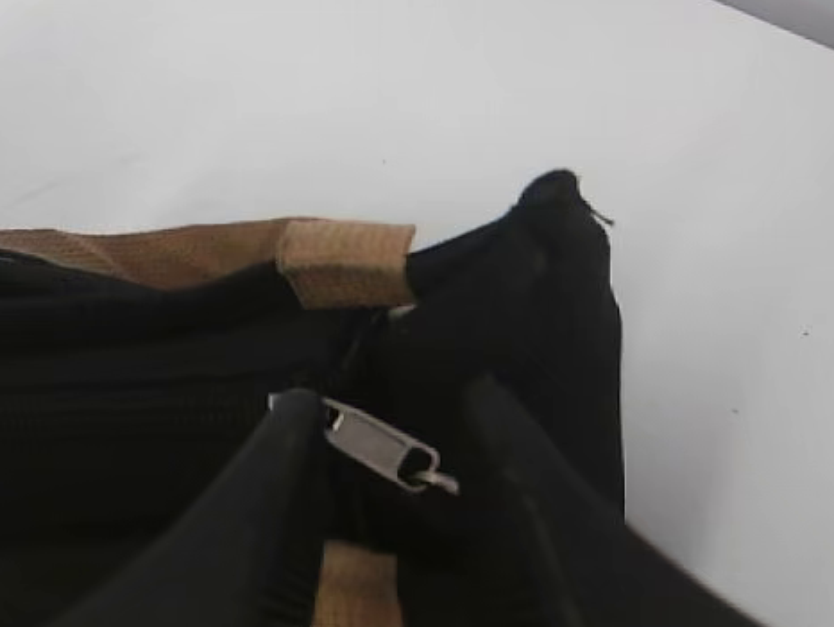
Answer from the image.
Give the straight-line distance between the bag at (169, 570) and the tool tip. [inches] Number only. 1.9
